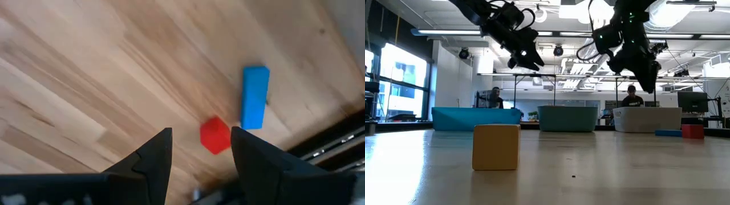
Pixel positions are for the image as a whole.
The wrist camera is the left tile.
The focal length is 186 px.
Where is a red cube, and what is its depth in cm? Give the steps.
Location: (215, 134)
Edges: (203, 123), (227, 148)
Apparent span = sqrt((227 - 203)^2 + (148 - 123)^2) = 35 px
Actual span ≈ 4.3 cm
Depth = focal length * actual span / apparent span = 186 * 4.3 / 35 = 22.9 cm
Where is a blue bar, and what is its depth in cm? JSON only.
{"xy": [255, 97], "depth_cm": 20.8}
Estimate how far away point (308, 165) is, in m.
0.062
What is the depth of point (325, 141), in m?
0.239
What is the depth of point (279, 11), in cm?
17.6
